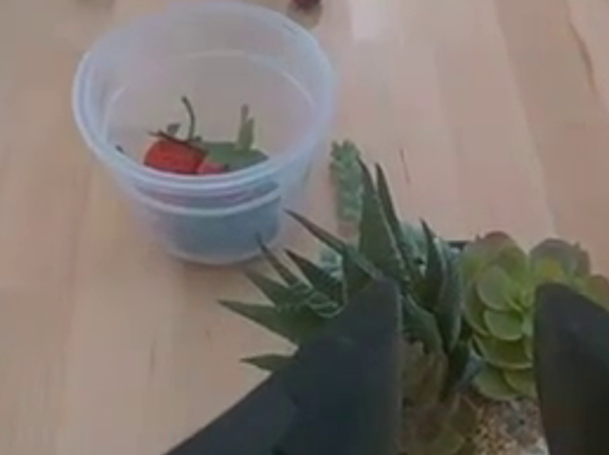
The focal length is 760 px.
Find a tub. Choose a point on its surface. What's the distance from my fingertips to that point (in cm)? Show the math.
Where the fingertips would meet: pixel (465, 340), depth ~ 10.9 cm
Tub: pixel (201, 121), depth ~ 37.7 cm
Forward = object depth - fingertip depth = 37.7 - 10.9 = 26.8 cm
Right of the fingertips ~ -10.4 cm
Down from the fingertips ~ -6.3 cm
Total distance = sqrt(forward**2 + right**2 + down**2) = sqrt(26.8**2 + (-10.4)**2 + (-6.3)**2) = 29.4 cm
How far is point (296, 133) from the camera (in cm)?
35.6
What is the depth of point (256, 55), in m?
0.36
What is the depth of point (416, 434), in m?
0.25
